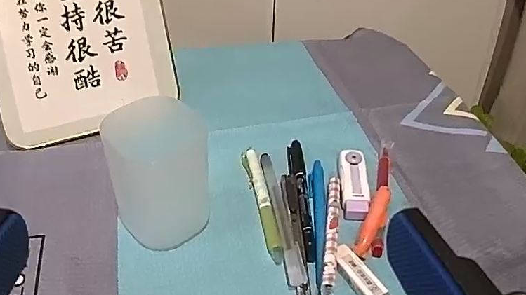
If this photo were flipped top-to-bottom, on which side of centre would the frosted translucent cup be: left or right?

left

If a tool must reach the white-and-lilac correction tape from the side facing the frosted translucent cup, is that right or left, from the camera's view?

left

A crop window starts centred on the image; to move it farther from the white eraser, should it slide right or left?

left

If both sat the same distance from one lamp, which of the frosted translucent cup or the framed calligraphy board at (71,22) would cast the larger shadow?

the framed calligraphy board

